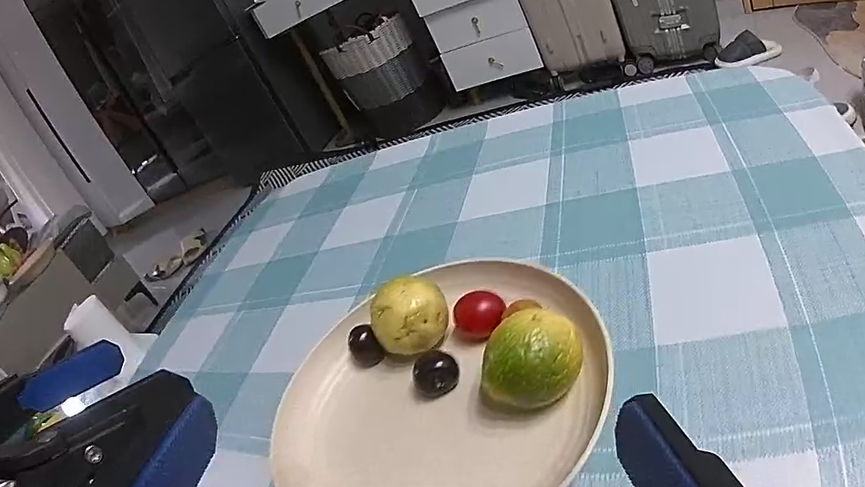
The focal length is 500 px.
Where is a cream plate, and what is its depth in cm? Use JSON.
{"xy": [390, 476], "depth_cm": 24.9}
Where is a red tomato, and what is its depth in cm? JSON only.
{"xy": [475, 311], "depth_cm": 28.5}
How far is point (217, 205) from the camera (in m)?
2.408
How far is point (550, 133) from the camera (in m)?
0.468
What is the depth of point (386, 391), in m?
0.299
